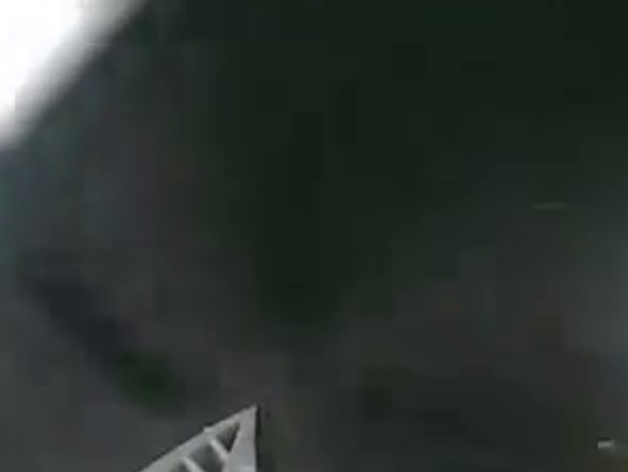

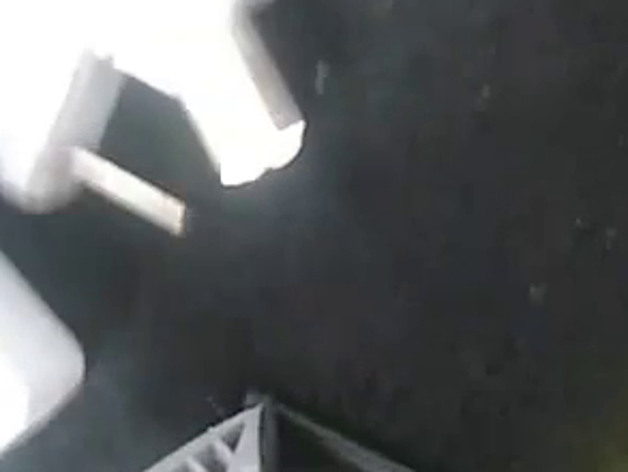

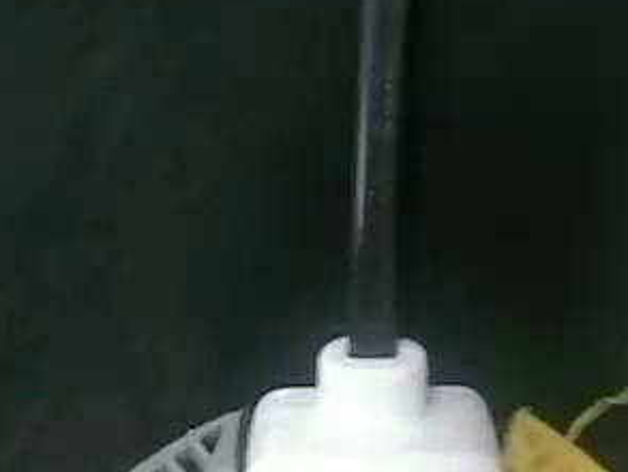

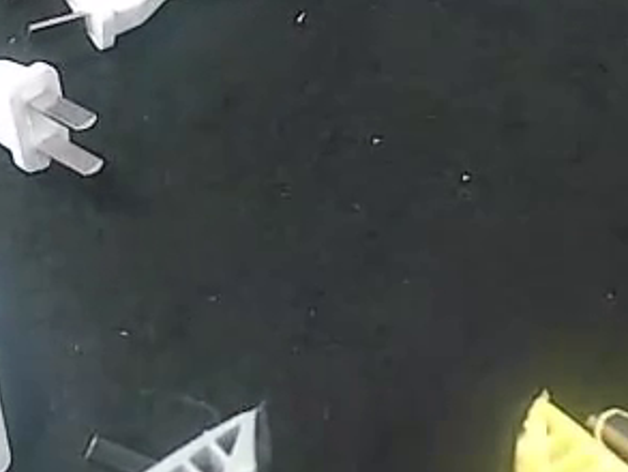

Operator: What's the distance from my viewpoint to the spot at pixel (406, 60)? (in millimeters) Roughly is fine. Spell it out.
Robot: Two hundred sixty millimetres
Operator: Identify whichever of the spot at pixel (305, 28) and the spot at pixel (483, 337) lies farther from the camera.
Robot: The spot at pixel (305, 28)
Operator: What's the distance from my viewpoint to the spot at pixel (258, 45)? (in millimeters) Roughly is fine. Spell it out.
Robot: Two hundred fifty-seven millimetres
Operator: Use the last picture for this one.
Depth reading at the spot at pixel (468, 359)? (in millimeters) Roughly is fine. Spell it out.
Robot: Two hundred seventeen millimetres
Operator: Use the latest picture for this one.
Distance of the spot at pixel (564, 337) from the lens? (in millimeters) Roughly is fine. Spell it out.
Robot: Two hundred twenty-two millimetres
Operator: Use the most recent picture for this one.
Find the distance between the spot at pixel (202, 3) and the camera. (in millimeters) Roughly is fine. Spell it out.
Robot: Two hundred sixty-two millimetres
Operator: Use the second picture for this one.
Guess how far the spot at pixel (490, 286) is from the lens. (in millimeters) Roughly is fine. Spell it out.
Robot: One hundred thirteen millimetres
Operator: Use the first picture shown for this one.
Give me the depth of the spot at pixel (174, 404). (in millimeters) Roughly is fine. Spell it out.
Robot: One hundred thirty-eight millimetres
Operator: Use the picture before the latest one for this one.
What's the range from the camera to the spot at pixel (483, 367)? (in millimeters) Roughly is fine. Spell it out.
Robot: One hundred twenty millimetres
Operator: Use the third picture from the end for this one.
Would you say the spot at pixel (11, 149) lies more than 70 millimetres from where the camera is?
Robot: Yes
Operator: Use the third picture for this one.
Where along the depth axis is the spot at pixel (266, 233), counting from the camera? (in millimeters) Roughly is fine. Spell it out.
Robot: One hundred fourteen millimetres
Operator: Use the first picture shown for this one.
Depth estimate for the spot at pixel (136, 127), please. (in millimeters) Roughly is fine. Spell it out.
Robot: One hundred twenty-two millimetres
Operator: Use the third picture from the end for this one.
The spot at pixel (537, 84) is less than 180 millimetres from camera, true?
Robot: Yes
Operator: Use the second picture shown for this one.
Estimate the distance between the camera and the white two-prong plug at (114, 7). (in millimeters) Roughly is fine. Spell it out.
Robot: Ninety-six millimetres
